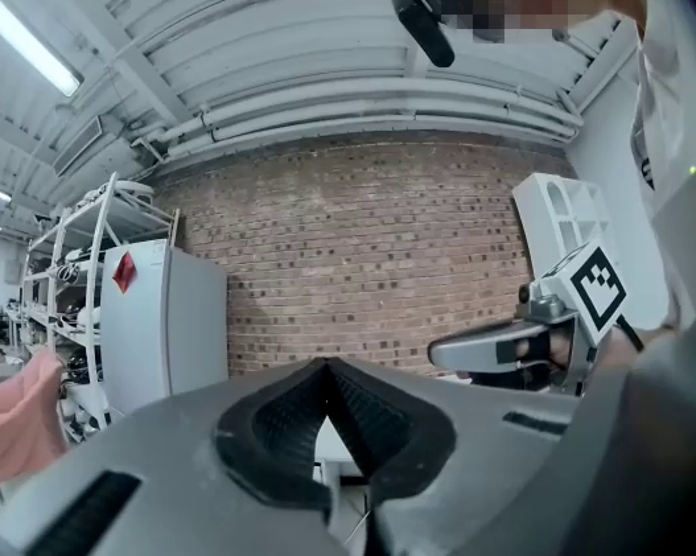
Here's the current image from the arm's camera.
Question: What is the true 3D distance from the spot at pixel (184,211) to the spot at pixel (357,280) (feet)? Leave out the unit.
Answer: 5.0

Question: In this picture, how far from the camera is the spot at pixel (370,355) (feet)? Leave out the unit.
Answer: 3.9

Question: The spot at pixel (458,138) closer than 10 feet to the lens? Yes or no?
Answer: yes

Question: Where along the depth axis is the spot at pixel (357,280), counting from the camera (feet)? Leave out the unit.
Answer: 4.0

